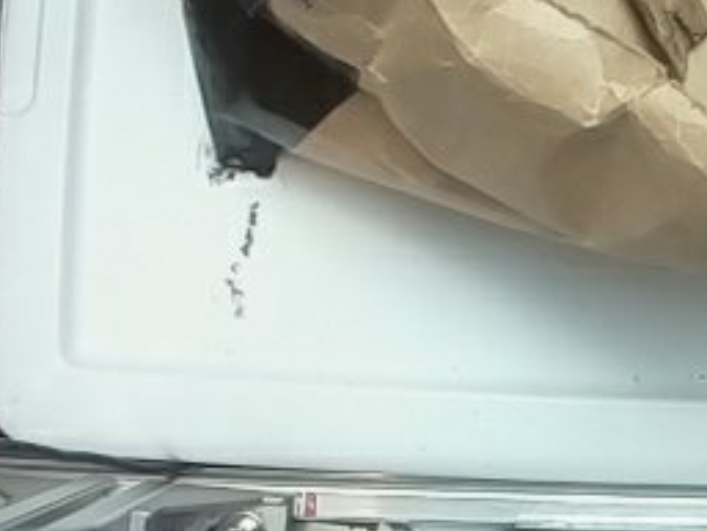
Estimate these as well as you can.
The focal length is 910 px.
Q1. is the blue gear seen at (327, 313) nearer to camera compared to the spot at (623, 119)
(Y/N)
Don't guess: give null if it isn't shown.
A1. null

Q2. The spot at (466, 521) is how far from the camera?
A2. About 276 millimeters

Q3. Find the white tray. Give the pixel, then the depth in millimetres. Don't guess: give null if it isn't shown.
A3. (565, 350), 272 millimeters

